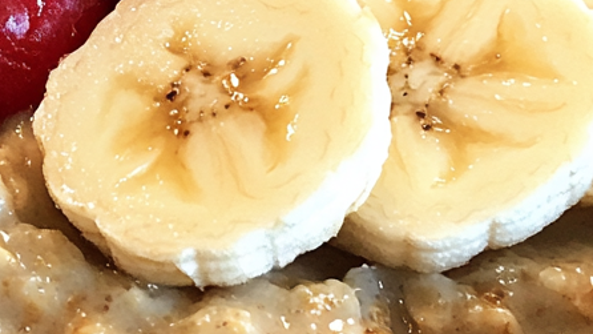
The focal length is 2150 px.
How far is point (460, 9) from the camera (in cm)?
17.6
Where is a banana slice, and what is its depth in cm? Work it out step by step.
Location: (218, 121)
Edges: (60, 208), (379, 31)
Size in the image = √((379 - 60)² + (208 - 31)²) = 365 px
Physical size ≈ 2.8 cm
Depth = focal length · physical size / size in the image = 2150 · 2.8 / 365 = 16.5 cm
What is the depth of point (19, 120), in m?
0.179
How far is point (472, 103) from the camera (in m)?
0.172
